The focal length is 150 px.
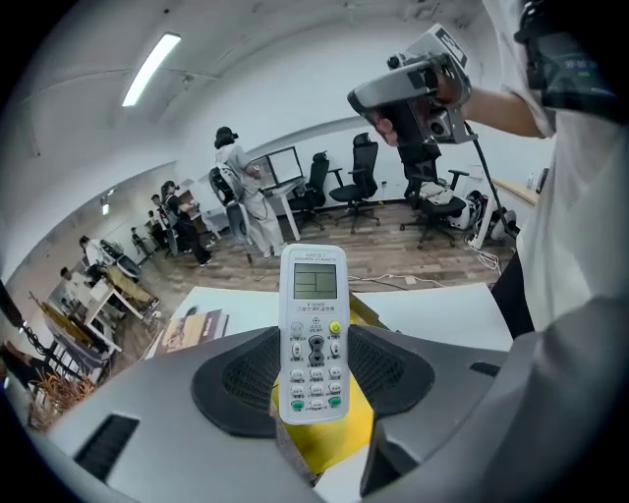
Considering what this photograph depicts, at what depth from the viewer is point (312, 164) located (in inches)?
87.93

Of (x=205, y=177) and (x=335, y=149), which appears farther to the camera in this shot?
(x=205, y=177)

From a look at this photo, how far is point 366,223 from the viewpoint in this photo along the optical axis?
1.987 metres

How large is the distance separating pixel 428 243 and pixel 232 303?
178.1cm

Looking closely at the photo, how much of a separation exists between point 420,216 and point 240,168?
2.184 metres

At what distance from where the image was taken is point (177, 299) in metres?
1.707

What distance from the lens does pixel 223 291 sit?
1.419 feet

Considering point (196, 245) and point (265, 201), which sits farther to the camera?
point (196, 245)

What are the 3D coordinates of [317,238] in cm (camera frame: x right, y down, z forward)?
(6.2, -21.8, 200.7)

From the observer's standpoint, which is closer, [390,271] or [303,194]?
[390,271]

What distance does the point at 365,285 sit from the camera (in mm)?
1217

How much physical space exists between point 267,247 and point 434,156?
2230 millimetres

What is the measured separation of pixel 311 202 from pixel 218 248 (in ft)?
6.670

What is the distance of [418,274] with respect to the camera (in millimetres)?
1127

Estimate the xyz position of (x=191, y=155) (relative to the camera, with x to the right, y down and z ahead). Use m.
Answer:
(-2.495, -2.019, 2.182)

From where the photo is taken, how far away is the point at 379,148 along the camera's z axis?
6.020ft

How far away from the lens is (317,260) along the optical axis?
99 mm

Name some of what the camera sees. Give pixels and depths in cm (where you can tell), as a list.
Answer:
- yellow book (329,443)
- brown book (192,330): 28.8 cm
- remote (313,334)
